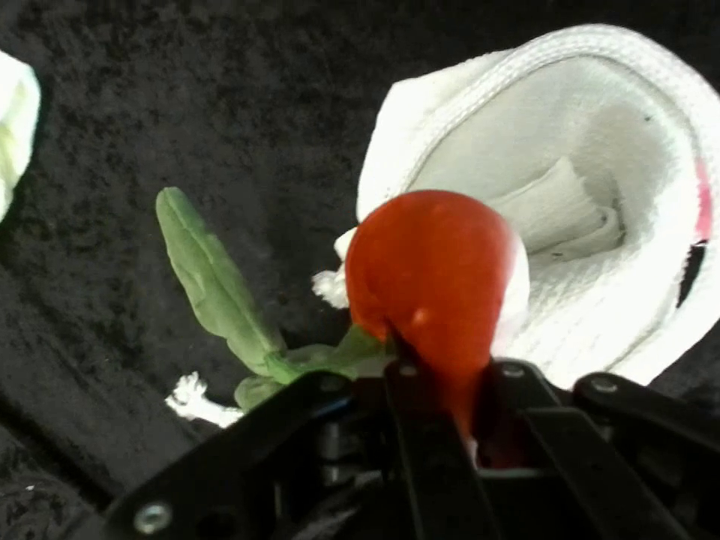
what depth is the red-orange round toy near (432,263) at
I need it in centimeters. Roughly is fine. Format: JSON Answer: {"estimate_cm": 15}
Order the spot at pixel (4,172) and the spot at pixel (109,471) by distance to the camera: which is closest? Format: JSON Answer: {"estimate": "spot at pixel (4,172)"}
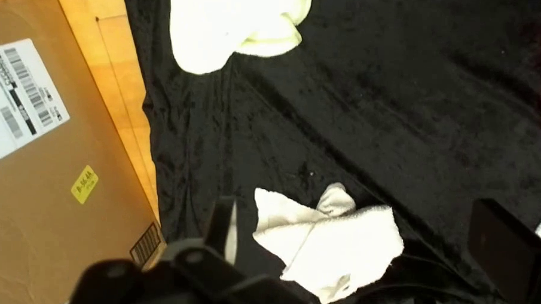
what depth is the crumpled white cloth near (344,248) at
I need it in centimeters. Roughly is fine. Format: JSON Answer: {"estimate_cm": 56}
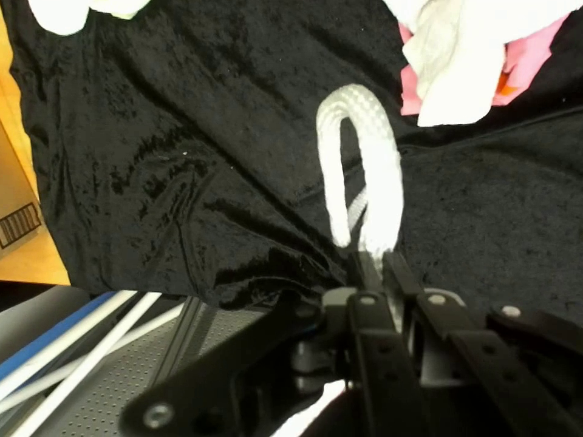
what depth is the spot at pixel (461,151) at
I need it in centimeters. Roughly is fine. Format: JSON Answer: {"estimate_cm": 50}
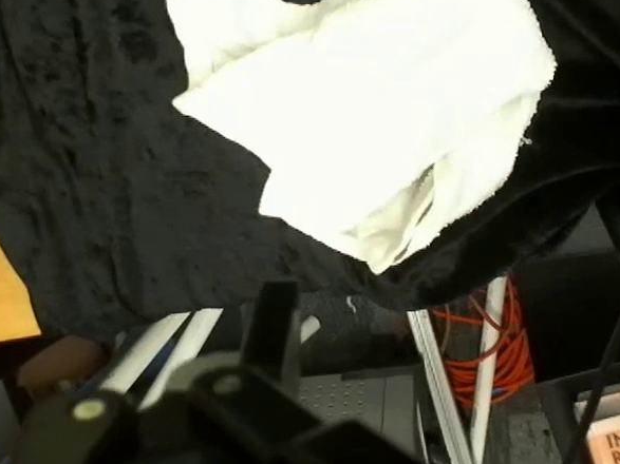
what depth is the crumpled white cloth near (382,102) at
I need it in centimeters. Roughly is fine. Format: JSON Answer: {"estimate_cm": 38}
